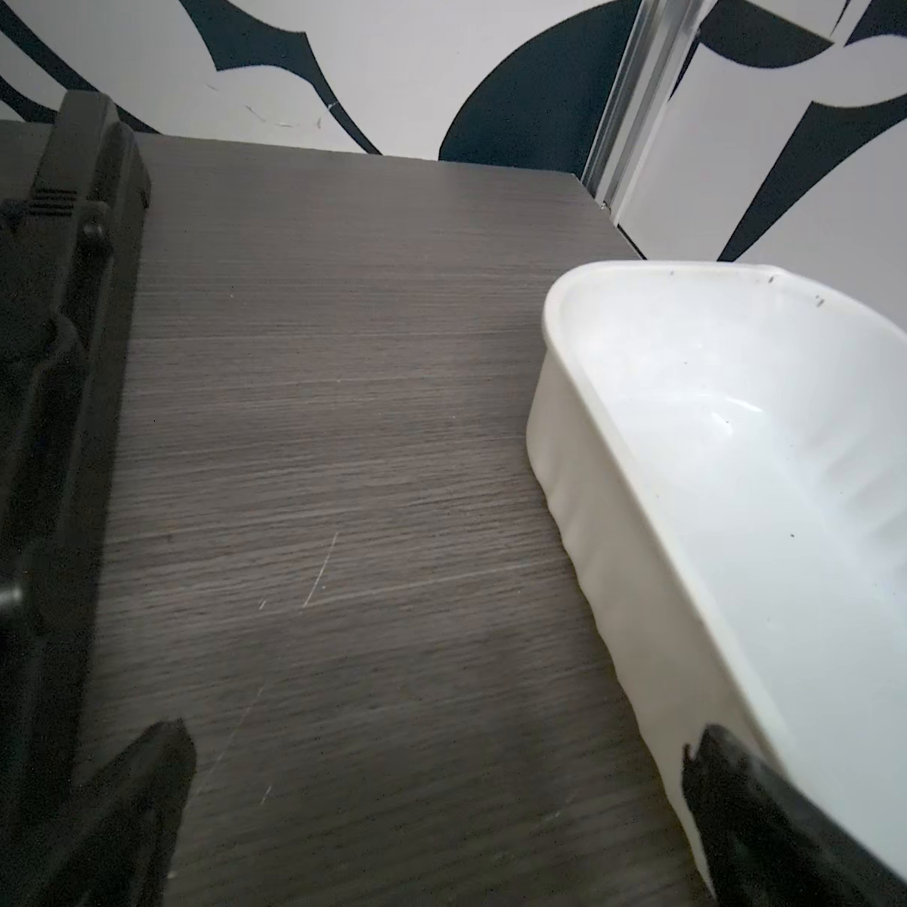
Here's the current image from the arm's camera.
Q1. Could you estimate how far the white tray at x=862, y=587 is from the camera?
a) 5.5 centimetres
b) 10.6 centimetres
c) 20.1 centimetres
A1. c

Q2. What direction, left or right, puts the gripper in line with the white tray at x=862, y=587?
a) right
b) left
A2. a

